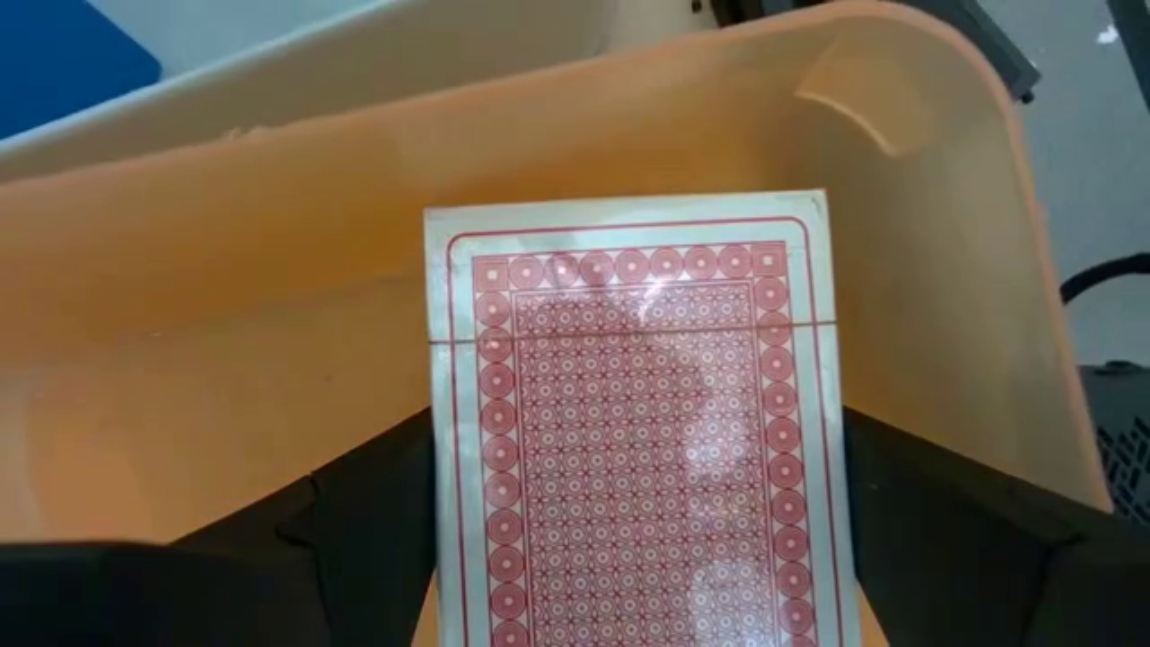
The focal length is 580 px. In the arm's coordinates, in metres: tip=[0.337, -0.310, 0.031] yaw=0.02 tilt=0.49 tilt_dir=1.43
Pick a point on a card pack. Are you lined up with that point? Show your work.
Card pack: pixel (640, 376)
Going straight down, the gripper lands at: (633, 426)
Error right in the picture ≈ -0.002 m
Error up in the picture ≈ 0.008 m
Picture right, in the arm's axes = (cos(yaw), sin(yaw)) = (cos(0.02), sin(0.02)) = (1.000, 0.020)
Picture up, in the arm's axes = (-sin(yaw), cos(yaw)) = (-0.020, 1.000)
Move = error right * picture right + error up * picture up = -0.002 * (1.000, 0.020) + 0.008 * (-0.020, 1.000) = (-0.002, 0.008) m
Target = tip + move = (0.337, -0.310) + (-0.002, 0.008) = (0.335, -0.302) m
Distance to move = sqrt((-0.002)^2 + 0.008^2) = 0.008 m
Lined up (within 0.02 m)? 0.008 < 0.02, so yes
